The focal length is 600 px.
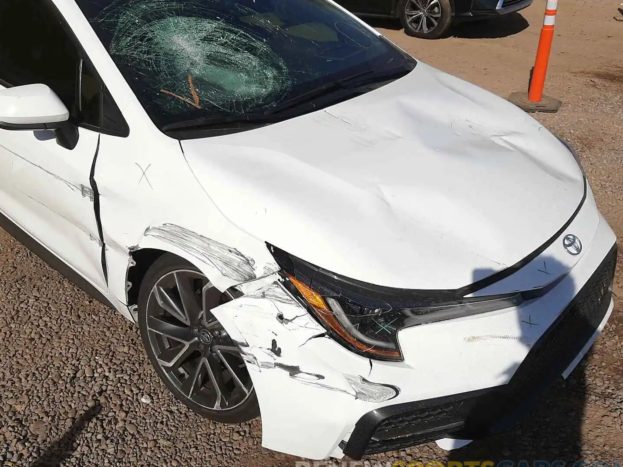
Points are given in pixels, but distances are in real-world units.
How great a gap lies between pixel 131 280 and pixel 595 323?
187 cm

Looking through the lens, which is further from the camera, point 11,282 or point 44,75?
point 11,282

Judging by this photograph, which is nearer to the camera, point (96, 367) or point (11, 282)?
point (96, 367)

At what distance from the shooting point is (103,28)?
2492 mm

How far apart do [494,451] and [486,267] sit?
88 centimetres

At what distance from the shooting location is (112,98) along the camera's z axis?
7.64 ft

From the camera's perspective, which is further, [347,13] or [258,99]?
[347,13]

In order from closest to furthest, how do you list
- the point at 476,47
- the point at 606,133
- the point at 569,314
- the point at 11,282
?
the point at 569,314 < the point at 11,282 < the point at 606,133 < the point at 476,47

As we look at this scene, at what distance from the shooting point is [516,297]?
1.97 meters

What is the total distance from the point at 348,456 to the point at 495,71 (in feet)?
18.8

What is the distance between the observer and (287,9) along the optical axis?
313 centimetres

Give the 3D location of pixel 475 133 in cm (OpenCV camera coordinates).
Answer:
(70, -43, 258)

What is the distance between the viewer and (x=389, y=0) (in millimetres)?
8179

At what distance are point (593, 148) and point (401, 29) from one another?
15.5 feet

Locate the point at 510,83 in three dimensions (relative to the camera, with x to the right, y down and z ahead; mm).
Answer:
(2090, -1582, 6352)

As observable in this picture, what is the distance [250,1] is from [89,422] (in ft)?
6.97

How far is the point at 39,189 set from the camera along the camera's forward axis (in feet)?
8.83

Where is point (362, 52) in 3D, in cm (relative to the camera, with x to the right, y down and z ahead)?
(26, -92, 306)

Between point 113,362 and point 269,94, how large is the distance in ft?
4.79

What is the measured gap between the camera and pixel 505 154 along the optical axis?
2463 mm

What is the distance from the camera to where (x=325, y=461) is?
236 centimetres

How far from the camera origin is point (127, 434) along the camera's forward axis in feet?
8.12

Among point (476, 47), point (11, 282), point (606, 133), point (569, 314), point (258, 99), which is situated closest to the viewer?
point (569, 314)
